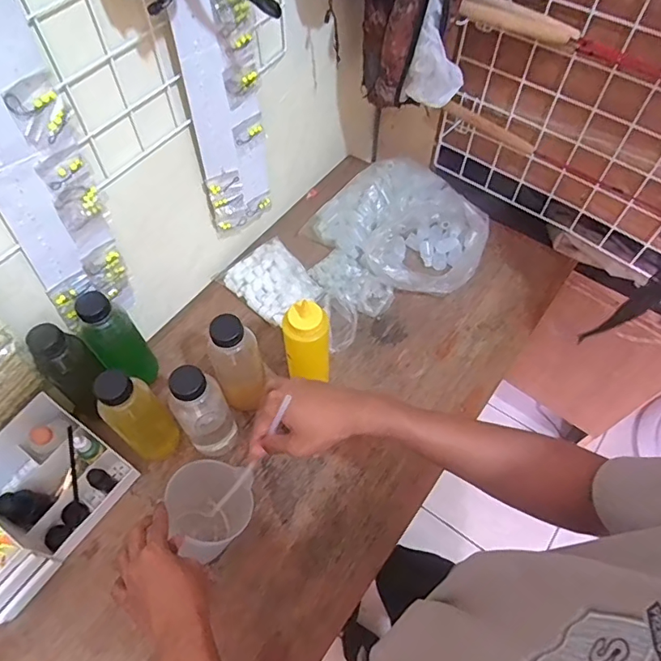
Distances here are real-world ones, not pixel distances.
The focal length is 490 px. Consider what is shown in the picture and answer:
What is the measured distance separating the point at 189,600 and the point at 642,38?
84.0cm

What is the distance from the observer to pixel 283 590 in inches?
23.40

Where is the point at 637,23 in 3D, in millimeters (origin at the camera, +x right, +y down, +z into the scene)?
(386, -386, 647)

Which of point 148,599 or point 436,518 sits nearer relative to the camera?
point 148,599

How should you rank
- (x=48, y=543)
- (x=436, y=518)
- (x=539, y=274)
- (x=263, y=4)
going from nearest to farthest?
(x=263, y=4) < (x=48, y=543) < (x=539, y=274) < (x=436, y=518)

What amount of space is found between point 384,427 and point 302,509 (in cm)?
27.7

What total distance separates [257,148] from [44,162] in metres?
0.30

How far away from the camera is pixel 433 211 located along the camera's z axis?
2.784 feet

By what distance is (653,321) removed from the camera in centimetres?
92.1

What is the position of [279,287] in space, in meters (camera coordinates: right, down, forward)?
(-0.085, -0.069, 0.813)

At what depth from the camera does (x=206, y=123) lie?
0.63m

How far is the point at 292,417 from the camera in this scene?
0.46 m

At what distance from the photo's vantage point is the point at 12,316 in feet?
1.85

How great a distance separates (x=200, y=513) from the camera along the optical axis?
63.1 cm

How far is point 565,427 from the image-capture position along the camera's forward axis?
54.22 inches

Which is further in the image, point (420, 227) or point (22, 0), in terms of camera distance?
point (420, 227)

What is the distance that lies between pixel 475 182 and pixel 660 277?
1.183ft

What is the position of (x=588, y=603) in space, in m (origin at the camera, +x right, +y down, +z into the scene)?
(0.151, 0.160, 0.282)

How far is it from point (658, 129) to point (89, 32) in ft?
2.38

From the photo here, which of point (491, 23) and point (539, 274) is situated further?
point (539, 274)

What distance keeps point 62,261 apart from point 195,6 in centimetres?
31.2

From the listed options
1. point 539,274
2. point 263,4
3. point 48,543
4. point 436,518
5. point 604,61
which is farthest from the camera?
point 436,518

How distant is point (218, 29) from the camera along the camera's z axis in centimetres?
55.2
